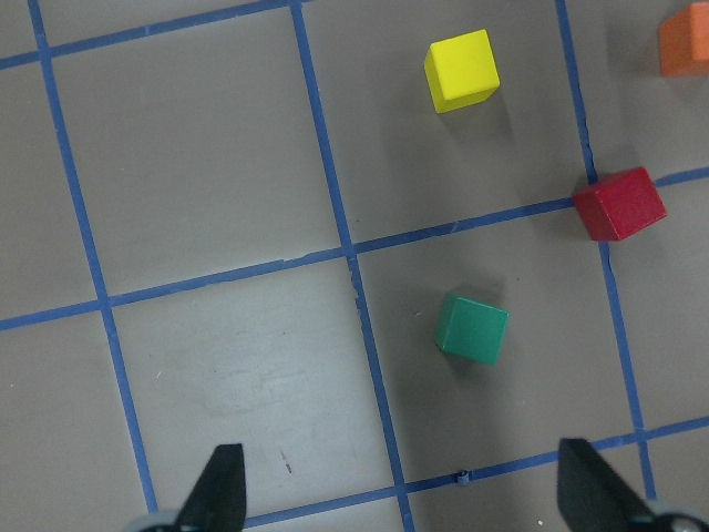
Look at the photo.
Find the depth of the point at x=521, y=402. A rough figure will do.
500 millimetres
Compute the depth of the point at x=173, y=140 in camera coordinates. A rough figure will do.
483 millimetres
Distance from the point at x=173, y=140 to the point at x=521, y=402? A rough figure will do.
417 millimetres
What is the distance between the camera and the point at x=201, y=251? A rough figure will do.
489 millimetres
